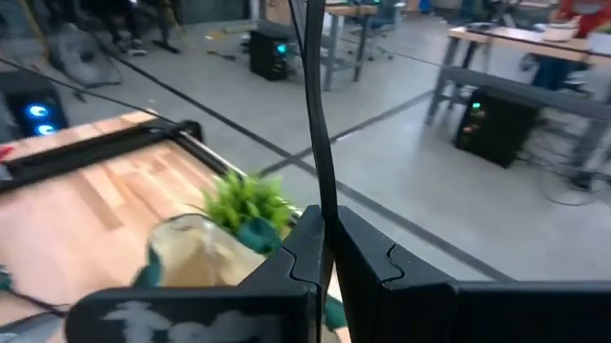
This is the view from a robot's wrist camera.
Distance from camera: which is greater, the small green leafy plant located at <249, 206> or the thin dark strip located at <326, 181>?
the small green leafy plant
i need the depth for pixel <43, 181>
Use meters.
~0.542 m
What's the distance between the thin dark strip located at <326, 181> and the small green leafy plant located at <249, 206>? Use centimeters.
~24.2 cm
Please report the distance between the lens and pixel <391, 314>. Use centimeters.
~5.8 cm
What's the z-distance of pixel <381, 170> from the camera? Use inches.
~86.4 in
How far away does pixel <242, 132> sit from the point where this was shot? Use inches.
~96.0 in
